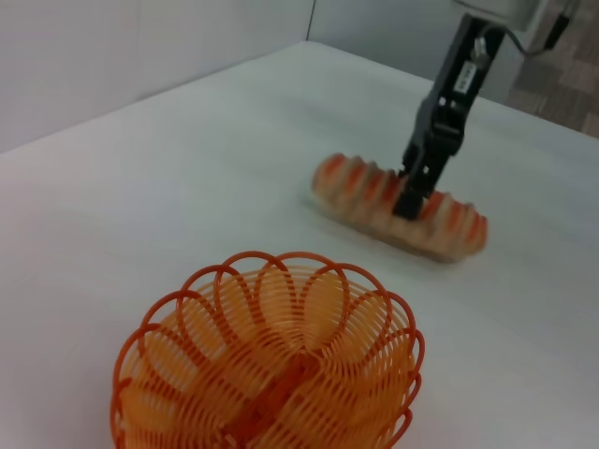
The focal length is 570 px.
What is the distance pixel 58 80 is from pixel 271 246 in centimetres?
23.4

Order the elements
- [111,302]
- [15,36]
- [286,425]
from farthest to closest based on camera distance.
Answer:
[15,36]
[111,302]
[286,425]

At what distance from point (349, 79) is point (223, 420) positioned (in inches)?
22.59

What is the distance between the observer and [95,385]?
29.7 cm

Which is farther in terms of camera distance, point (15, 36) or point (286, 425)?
point (15, 36)

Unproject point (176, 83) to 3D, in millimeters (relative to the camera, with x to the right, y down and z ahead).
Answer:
(-128, -157, 626)

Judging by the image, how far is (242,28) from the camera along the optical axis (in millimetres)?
692

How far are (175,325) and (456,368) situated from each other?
6.97 inches

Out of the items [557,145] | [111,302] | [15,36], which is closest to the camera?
[111,302]

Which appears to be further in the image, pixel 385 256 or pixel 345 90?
pixel 345 90

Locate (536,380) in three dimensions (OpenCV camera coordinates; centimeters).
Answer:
(15.0, 9.5, 35.6)

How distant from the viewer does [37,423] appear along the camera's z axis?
275 mm

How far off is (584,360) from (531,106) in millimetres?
2169

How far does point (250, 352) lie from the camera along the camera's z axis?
30.8 cm

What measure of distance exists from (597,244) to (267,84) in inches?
15.71

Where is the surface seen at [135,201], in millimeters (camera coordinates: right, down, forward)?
(-121, -20, 439)

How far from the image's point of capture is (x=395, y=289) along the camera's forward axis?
405 mm

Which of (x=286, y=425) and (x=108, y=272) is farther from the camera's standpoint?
(x=108, y=272)

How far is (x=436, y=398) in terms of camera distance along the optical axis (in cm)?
32.9

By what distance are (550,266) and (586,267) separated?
0.03 m

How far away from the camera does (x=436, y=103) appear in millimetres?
387

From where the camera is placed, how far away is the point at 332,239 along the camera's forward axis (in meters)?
0.44

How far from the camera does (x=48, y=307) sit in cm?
33.6
